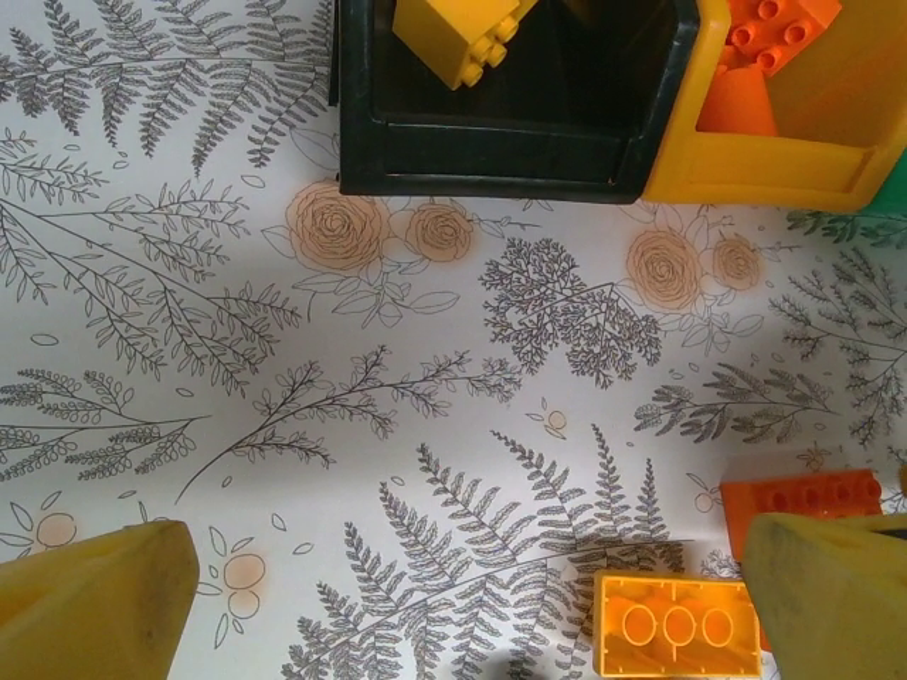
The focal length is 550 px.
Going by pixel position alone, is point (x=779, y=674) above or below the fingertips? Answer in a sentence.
In the image, point (x=779, y=674) is below the fingertips.
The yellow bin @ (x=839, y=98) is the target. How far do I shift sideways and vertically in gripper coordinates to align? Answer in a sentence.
To line the gripper up with the yellow bin @ (x=839, y=98) in its own frame, it should move 17.5cm to the right and 6.2cm up.
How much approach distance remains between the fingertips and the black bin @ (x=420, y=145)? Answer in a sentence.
Depth-wise, along the approach, the black bin @ (x=420, y=145) lies in front of the fingers by 13.1cm.
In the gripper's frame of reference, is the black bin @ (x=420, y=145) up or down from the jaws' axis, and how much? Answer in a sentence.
The up/down offset of the black bin @ (x=420, y=145) from the tool axis, in the end effector's frame, is 5.0cm up.
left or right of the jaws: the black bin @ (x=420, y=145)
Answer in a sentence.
In this image, the black bin @ (x=420, y=145) sits on the gripper's left.
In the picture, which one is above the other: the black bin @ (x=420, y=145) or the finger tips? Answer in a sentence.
In the picture, the black bin @ (x=420, y=145) is above the finger tips.
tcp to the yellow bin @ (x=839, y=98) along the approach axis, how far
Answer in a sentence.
The approach depth from the fingertips to the yellow bin @ (x=839, y=98) is about 21.0cm.
